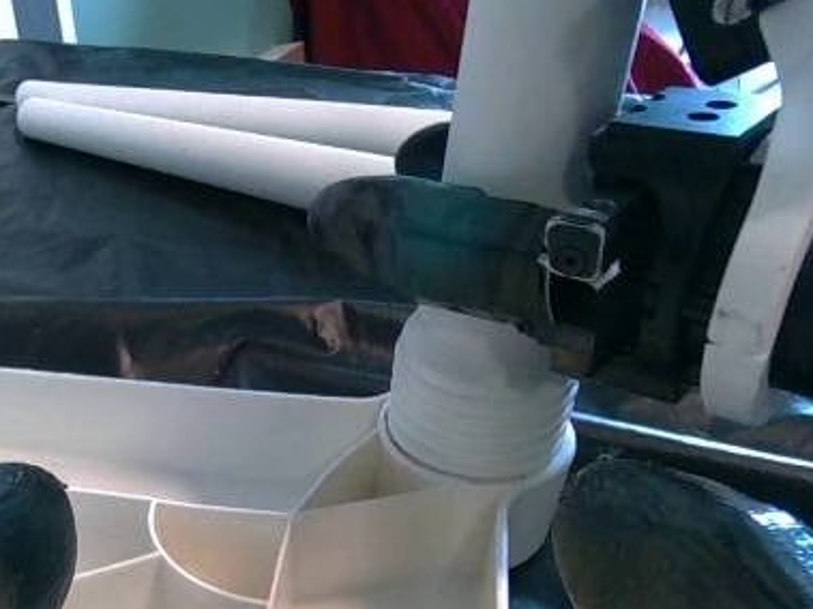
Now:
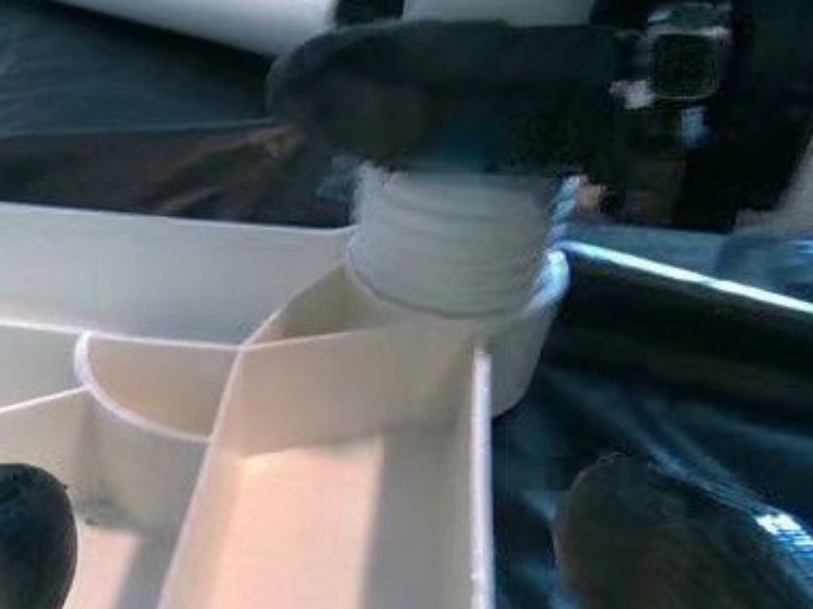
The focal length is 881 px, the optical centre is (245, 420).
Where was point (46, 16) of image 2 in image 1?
[96, 171]
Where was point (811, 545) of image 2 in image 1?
on the gripper
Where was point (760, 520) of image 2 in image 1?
on the gripper
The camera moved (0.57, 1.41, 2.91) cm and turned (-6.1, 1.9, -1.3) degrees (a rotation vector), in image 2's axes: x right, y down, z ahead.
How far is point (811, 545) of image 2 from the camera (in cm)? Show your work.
Same point in image 1: it moves with the camera, so can't triangulate
Depth ≈ 7.1 cm
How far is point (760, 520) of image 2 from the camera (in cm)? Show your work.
Same point in image 1: it moves with the camera, so can't triangulate
Depth ≈ 7.5 cm
